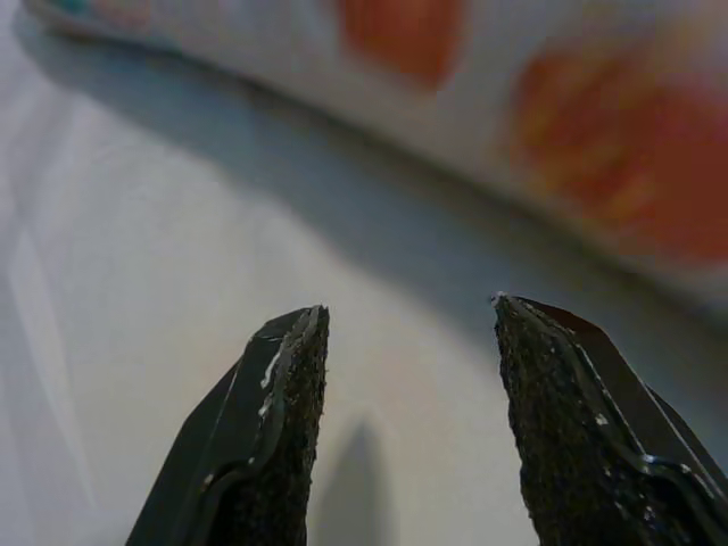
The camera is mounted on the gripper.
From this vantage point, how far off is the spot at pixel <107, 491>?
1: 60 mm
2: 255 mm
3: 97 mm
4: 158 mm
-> 4
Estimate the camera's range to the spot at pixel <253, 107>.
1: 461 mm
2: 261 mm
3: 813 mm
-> 2
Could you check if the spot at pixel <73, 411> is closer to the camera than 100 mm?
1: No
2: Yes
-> 1
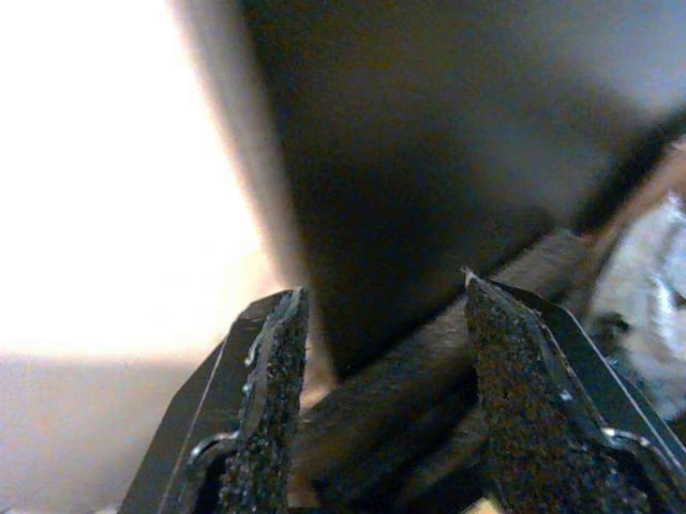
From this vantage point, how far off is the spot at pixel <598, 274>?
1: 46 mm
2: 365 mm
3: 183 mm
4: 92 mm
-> 2
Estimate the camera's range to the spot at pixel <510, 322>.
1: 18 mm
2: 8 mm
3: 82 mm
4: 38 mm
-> 3
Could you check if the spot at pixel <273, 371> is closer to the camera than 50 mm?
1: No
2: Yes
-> 1
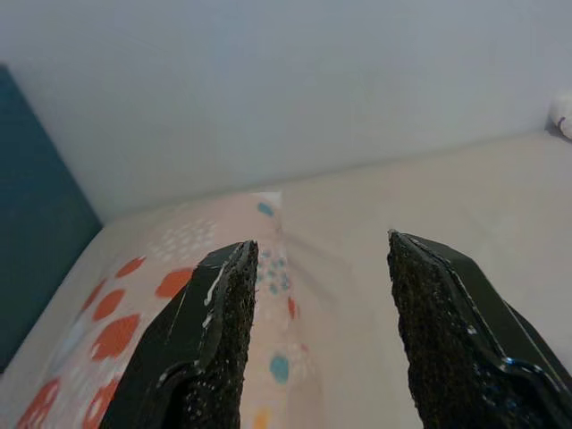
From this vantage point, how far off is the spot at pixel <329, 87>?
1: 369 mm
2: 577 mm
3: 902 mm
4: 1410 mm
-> 3
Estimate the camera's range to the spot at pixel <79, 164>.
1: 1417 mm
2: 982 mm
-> 2
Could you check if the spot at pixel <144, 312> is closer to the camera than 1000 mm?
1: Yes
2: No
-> 1
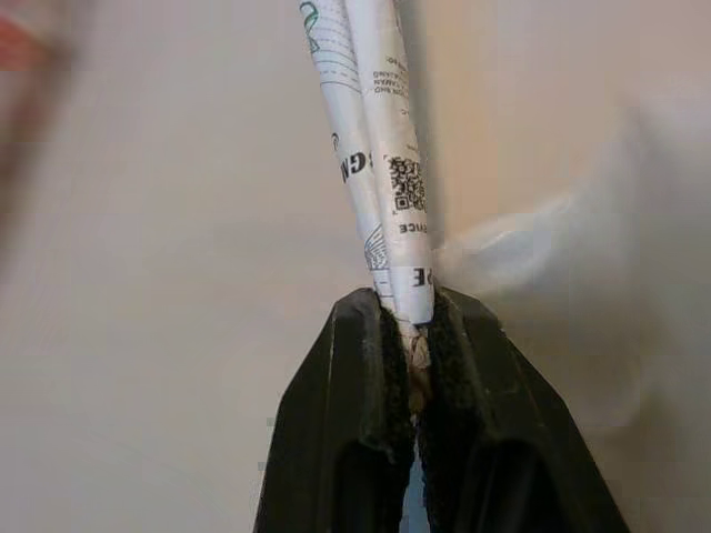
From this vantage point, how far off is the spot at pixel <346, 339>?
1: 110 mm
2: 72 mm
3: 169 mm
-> 2
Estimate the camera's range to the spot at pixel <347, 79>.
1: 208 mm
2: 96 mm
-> 2
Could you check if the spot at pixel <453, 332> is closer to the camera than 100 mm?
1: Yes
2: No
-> 1
